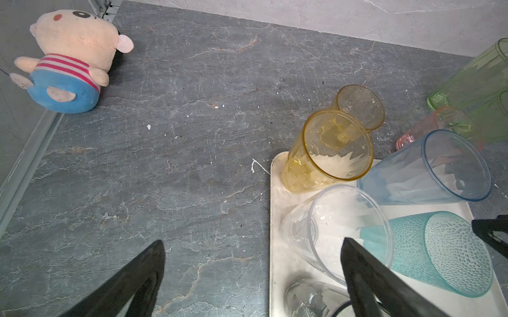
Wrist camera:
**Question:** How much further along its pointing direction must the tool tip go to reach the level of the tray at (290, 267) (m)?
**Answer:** Roughly 0.105 m.

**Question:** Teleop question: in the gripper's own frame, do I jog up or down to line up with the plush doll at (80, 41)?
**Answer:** The gripper should go up.

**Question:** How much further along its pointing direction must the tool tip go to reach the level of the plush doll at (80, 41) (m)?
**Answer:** Roughly 0.273 m.

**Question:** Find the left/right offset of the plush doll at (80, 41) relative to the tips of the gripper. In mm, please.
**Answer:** My estimate is 277 mm to the left.

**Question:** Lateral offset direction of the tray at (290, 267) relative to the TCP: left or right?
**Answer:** Hmm, right.

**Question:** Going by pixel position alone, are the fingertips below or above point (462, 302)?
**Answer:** In the picture, the fingertips are above point (462, 302).

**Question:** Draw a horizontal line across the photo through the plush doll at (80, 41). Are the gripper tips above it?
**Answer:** No.

